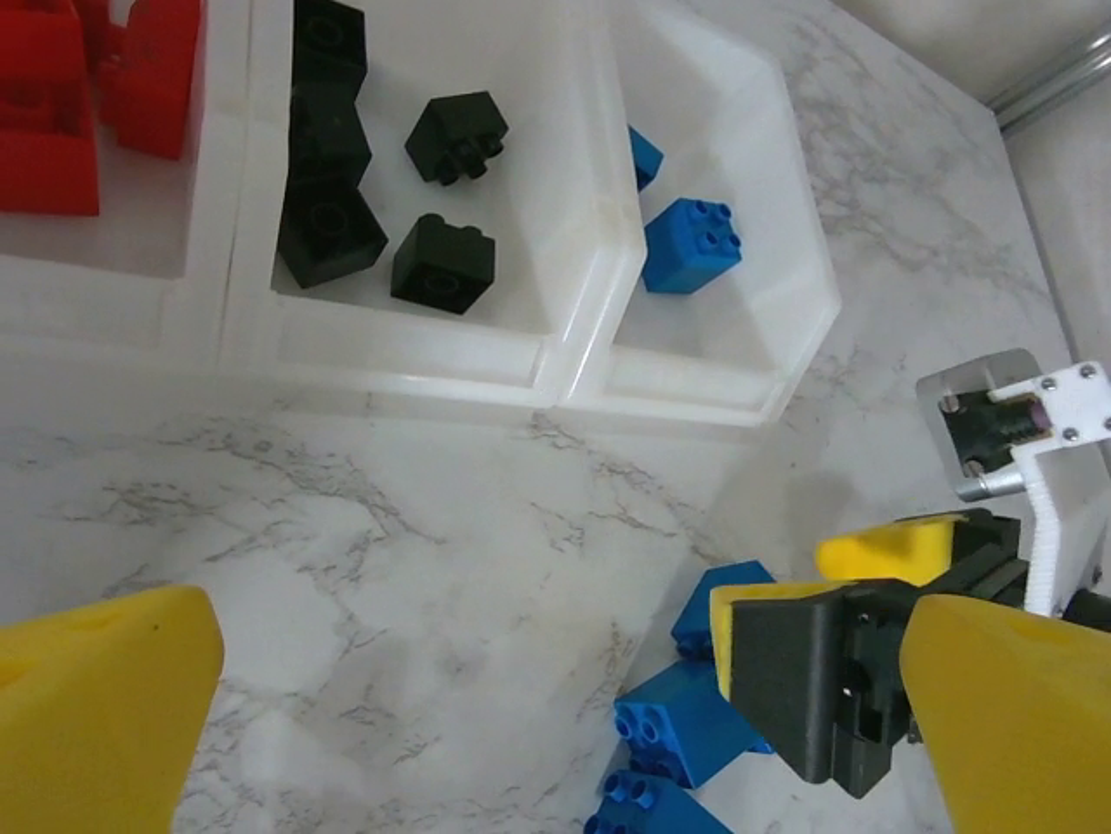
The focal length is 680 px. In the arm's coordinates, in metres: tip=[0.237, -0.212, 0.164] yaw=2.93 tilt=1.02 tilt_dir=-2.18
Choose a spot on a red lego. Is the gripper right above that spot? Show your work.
Red lego: at (148, 68)
Where the gripper would land: (303, 659)
Gap right in the image ≈ -0.083 m
Gap up in the image ≈ 0.174 m
Image right, in the arm's axes = (cos(yaw), sin(yaw)) = (cos(2.93), sin(2.93)) = (-0.978, 0.210)
Image up, in the arm's axes = (-sin(yaw), cos(yaw)) = (-0.210, -0.978)
Move = gap right * image right + gap up * image up = -0.083 * (-0.978, 0.210) + 0.174 * (-0.210, -0.978) = (0.045, -0.188) m
Goal = tip + move = (0.237, -0.212) + (0.045, -0.188) = (0.282, -0.400) m
Distance to move = sqrt(0.045^2 + (-0.188)^2) = 0.193 m
Lined up (within 0.02 m)? 0.193 >= 0.02, so no
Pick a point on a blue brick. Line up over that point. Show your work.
Blue brick: at (681, 730)
Where the gripper would land: (303, 659)
Gap right in the image ≈ 0.127 m
Gap up in the image ≈ -0.020 m
Image right, in the arm's axes = (cos(yaw), sin(yaw)) = (cos(2.93), sin(2.93)) = (-0.978, 0.210)
Image up, in the arm's axes = (-sin(yaw), cos(yaw)) = (-0.210, -0.978)
Move = gap right * image right + gap up * image up = 0.127 * (-0.978, 0.210) + (-0.020) * (-0.210, -0.978) = (-0.120, 0.046) m
Goal = tip + move = (0.237, -0.212) + (-0.120, 0.046) = (0.117, -0.166) m
Distance to move = sqrt((-0.120)^2 + 0.046^2) = 0.129 m
Already lined up (within 0.02 m)? 0.129 >= 0.02, so no
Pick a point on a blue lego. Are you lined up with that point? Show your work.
Blue lego: at (691, 238)
Where the gripper would land: (303, 659)
Gap right in the image ≈ 0.139 m
Gap up in the image ≈ 0.191 m
Image right, in the arm's axes = (cos(yaw), sin(yaw)) = (cos(2.93), sin(2.93)) = (-0.978, 0.210)
Image up, in the arm's axes = (-sin(yaw), cos(yaw)) = (-0.210, -0.978)
Move = gap right * image right + gap up * image up = 0.139 * (-0.978, 0.210) + 0.191 * (-0.210, -0.978) = (-0.176, -0.158) m
Goal = tip + move = (0.237, -0.212) + (-0.176, -0.158) = (0.061, -0.370) m
Distance to move = sqrt((-0.176)^2 + (-0.158)^2) = 0.237 m
Lined up (within 0.02 m)? 0.237 >= 0.02, so no
